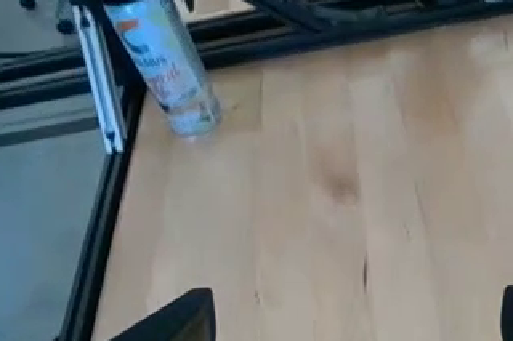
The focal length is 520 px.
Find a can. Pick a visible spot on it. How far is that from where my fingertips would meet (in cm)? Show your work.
Where the fingertips would meet: pixel (361, 311), depth ≈ 10.9 cm
Can: pixel (141, 8), depth ≈ 43.0 cm
Forward = object depth - fingertip depth = 43.0 - 10.9 = 32.1 cm
Right of the fingertips ≈ -15.1 cm
Down from the fingertips ≈ -19.6 cm
Total distance = √(forward² + right² + down²) = √(32.1² + (-15.1)² + (-19.6)²) = 40.5 cm
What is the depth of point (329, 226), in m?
0.446
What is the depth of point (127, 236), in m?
0.491
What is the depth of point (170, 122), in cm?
53.4
